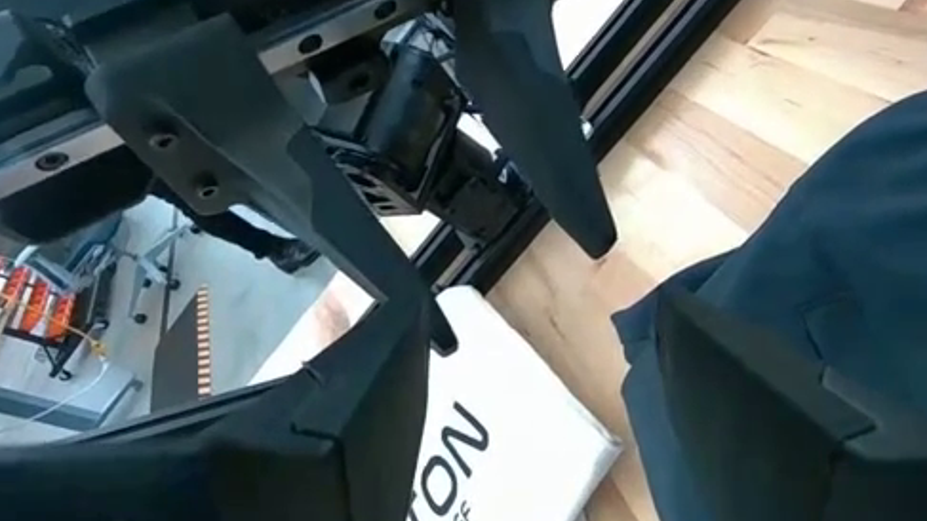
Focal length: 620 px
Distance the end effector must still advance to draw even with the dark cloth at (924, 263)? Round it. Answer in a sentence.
The approach-axis offset between the TCP and the dark cloth at (924, 263) is 3 inches.
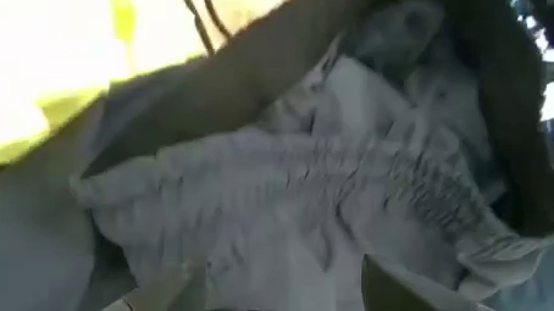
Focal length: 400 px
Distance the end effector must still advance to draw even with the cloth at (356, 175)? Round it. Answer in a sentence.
The approach-axis offset between the TCP and the cloth at (356, 175) is 6 inches.
